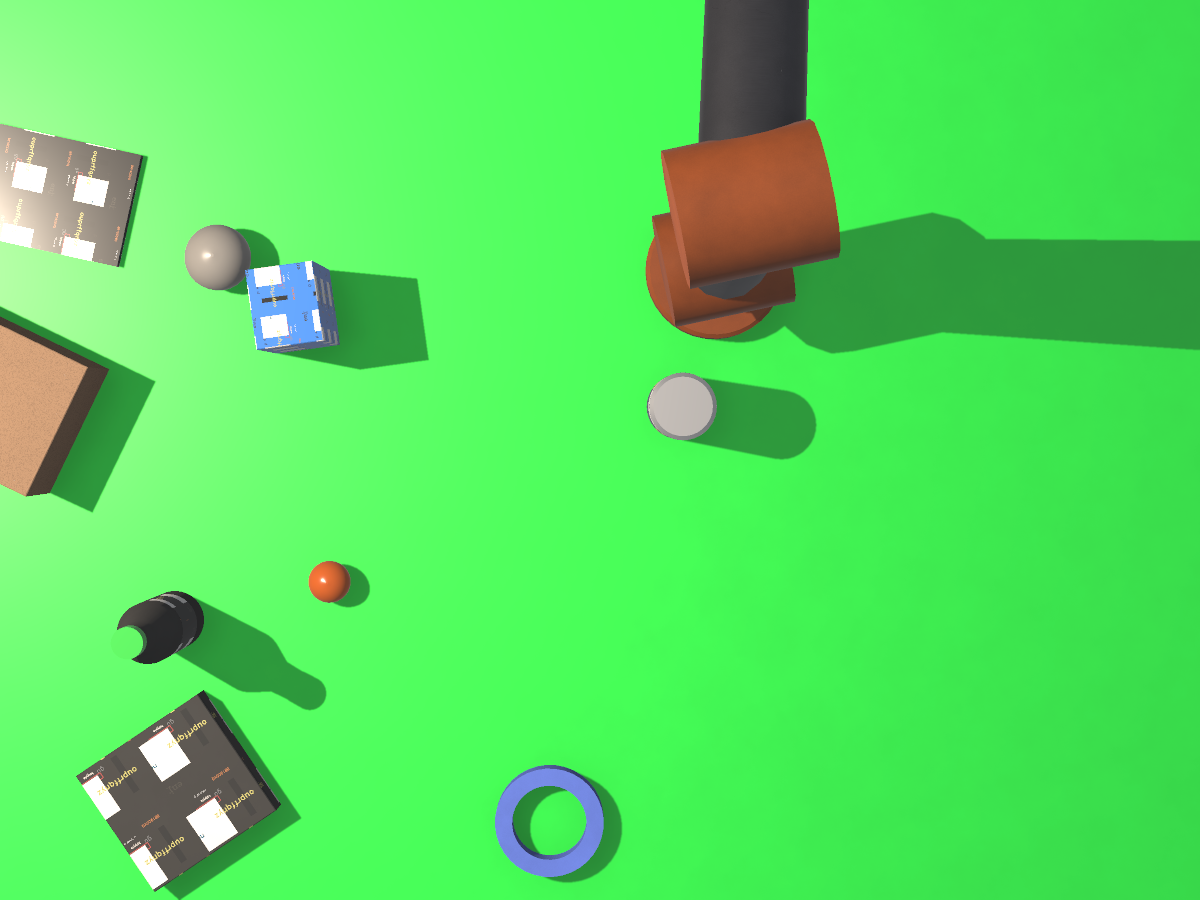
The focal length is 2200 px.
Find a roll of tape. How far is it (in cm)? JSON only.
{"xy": [531, 857], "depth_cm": 224.7}
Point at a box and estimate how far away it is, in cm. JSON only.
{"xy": [179, 791], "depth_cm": 223.4}
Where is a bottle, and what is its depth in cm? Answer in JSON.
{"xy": [158, 627], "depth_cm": 209.9}
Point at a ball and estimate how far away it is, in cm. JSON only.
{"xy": [329, 581], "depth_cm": 222.4}
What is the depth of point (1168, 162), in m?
2.26
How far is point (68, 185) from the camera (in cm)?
224.9
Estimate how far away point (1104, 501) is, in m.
2.27
